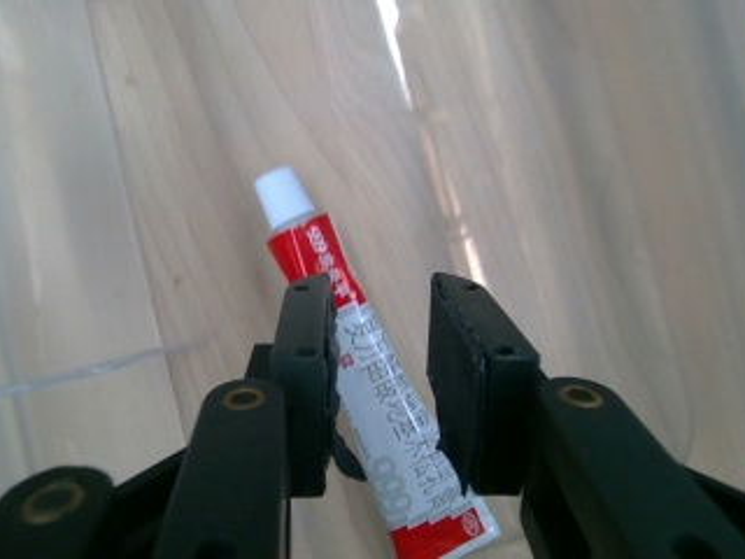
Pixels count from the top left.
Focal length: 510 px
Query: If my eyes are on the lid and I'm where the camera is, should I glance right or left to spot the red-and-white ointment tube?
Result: Right
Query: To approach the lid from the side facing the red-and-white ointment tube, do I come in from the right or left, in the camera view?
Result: Right
